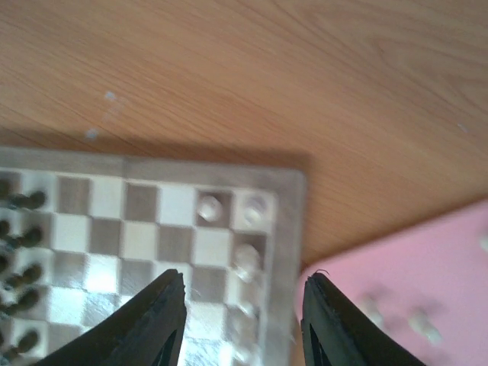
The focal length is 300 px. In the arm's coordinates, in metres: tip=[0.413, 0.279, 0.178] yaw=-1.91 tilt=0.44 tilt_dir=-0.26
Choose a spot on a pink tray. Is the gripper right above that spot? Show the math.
Pink tray: at (428, 268)
Where the gripper would land: (255, 224)
Error right in the image: about 0.148 m
Error up in the image: about -0.040 m
Image right, in the arm's axes = (cos(yaw), sin(yaw)) = (cos(-1.91), sin(-1.91)) = (-0.333, -0.943)
Image up, in the arm's axes = (-sin(yaw), cos(yaw)) = (0.943, -0.333)
Move = error right * image right + error up * image up = 0.148 * (-0.333, -0.943) + (-0.040) * (0.943, -0.333) = (-0.087, -0.126) m
Goal = tip + move = (0.413, 0.279) + (-0.087, -0.126) = (0.326, 0.153) m
Length of the move = sqrt((-0.087)^2 + (-0.126)^2) = 0.153 m
Lined up (within 0.02 m)? 0.153 >= 0.02, so no
